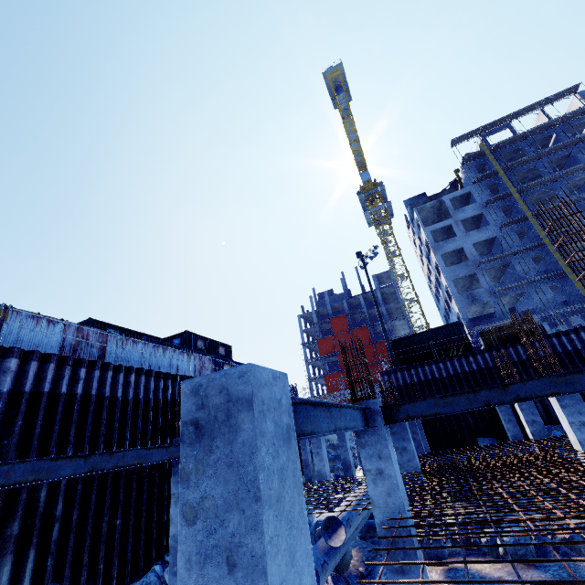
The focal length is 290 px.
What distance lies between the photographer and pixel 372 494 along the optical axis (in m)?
5.63

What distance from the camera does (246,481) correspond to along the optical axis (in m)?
1.74

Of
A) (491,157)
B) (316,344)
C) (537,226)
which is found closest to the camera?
(537,226)

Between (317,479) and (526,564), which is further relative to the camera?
(317,479)

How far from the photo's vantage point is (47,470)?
5043mm

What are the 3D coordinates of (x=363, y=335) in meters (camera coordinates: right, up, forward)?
(15.16, -9.29, 62.59)

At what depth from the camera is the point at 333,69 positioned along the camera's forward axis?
153 ft

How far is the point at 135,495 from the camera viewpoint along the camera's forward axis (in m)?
10.8

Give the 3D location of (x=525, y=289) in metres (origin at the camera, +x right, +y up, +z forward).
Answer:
(27.34, 0.38, 34.38)

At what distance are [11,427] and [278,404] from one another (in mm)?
10219

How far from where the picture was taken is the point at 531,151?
39.8 m

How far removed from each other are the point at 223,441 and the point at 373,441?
16.4ft

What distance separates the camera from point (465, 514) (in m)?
4.71

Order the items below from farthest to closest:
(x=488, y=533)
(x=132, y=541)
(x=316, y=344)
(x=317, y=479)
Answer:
(x=316, y=344) > (x=317, y=479) > (x=132, y=541) > (x=488, y=533)

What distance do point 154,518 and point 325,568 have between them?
7.27 m

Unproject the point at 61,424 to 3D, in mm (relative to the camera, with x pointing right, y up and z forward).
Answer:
(-7379, -4223, 9352)

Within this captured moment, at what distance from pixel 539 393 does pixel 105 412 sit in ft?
41.6

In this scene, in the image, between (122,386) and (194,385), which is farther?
(122,386)

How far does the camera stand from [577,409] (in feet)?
27.9

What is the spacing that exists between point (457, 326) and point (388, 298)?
50185mm

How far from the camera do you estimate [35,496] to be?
26.9 ft

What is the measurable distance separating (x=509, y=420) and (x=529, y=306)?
26.5m
